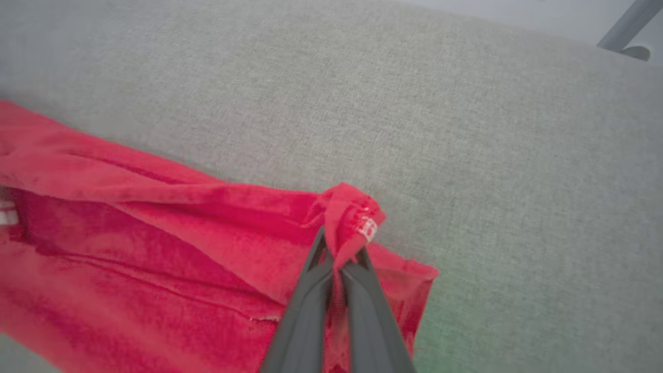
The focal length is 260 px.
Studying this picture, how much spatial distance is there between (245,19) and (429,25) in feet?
0.590

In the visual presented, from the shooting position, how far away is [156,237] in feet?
0.514

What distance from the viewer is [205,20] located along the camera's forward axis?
25.2 centimetres

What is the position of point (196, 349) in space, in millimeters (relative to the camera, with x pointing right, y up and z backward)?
(-71, -86, -131)

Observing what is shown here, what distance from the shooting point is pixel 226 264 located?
142 millimetres

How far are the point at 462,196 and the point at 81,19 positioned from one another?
44.0 centimetres

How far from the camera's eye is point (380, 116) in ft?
0.623

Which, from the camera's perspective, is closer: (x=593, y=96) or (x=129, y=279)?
(x=129, y=279)

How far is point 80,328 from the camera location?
136mm

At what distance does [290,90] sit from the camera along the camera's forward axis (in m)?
0.203

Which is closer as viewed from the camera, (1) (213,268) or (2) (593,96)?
(1) (213,268)

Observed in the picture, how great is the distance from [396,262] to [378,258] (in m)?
0.010

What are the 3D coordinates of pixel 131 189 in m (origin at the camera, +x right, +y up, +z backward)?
(-0.124, -0.002, -0.155)

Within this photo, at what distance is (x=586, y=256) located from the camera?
14.6cm

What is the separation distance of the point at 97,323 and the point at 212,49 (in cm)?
22.4

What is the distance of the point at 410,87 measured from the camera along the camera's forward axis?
20.1 cm

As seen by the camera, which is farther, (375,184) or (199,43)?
(199,43)

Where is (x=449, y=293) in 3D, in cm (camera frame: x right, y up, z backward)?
(6.7, -6.0, -14.2)

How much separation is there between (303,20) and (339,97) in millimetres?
108

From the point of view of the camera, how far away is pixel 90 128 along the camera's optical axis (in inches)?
7.89

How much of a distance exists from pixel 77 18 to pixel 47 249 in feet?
0.945
